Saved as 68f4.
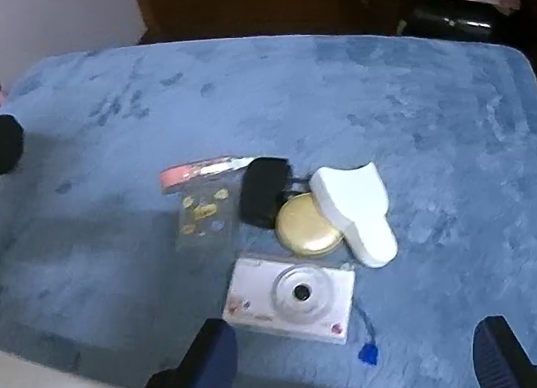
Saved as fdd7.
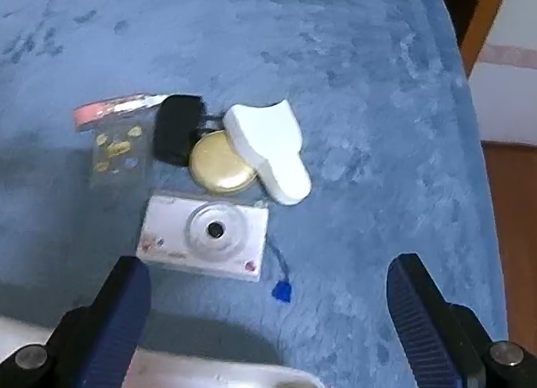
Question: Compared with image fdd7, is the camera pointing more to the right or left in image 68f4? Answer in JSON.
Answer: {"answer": "left"}

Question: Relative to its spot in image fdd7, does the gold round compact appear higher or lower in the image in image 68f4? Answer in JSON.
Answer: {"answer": "lower"}

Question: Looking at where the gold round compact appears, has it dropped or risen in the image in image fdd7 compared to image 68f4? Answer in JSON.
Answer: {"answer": "risen"}

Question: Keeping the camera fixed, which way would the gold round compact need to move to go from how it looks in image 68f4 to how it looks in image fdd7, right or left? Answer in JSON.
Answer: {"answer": "left"}

